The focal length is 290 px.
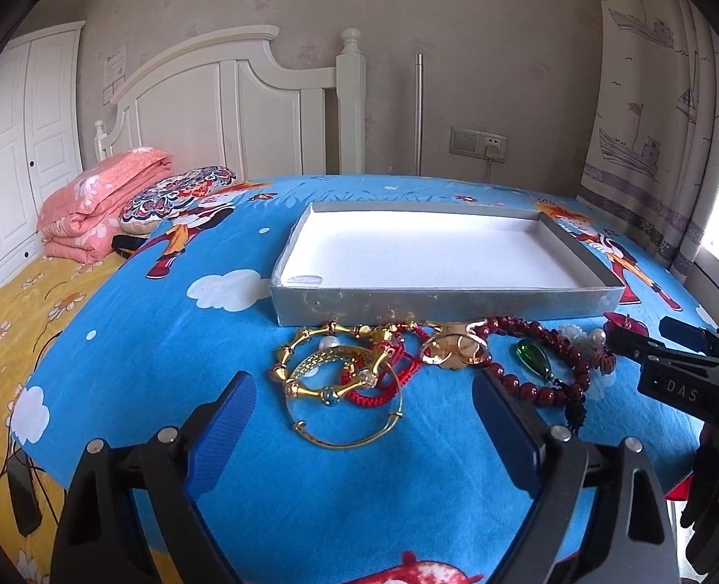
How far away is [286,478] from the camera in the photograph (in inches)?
4.47

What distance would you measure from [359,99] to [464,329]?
2.672 ft

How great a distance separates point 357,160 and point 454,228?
24.32 inches

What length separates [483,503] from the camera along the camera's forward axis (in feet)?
0.323

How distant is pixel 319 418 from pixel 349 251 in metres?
0.173

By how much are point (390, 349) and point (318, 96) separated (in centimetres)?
88.6

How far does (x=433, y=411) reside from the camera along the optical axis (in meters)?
0.144

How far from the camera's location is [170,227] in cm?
36.5

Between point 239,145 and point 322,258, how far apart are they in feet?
2.945

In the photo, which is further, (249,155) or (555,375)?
(249,155)

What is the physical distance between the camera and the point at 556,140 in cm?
67.1

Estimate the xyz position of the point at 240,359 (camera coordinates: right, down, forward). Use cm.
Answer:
(-7.7, 4.3, 17.5)

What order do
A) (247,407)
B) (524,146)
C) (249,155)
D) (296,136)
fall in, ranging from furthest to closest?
(249,155) > (296,136) > (524,146) > (247,407)

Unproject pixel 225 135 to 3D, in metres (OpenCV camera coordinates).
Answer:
(-0.493, -0.576, 0.885)

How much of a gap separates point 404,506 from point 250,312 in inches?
6.70

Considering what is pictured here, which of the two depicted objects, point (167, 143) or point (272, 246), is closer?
point (272, 246)

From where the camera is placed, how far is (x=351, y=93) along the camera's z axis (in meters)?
0.713

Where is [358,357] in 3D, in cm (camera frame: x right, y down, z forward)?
(-0.1, 3.9, 16.8)

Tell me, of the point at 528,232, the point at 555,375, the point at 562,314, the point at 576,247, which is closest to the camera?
the point at 555,375

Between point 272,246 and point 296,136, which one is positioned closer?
point 272,246

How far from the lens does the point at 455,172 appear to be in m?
0.833

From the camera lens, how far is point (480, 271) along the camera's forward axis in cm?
25.3

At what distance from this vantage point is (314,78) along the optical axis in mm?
717
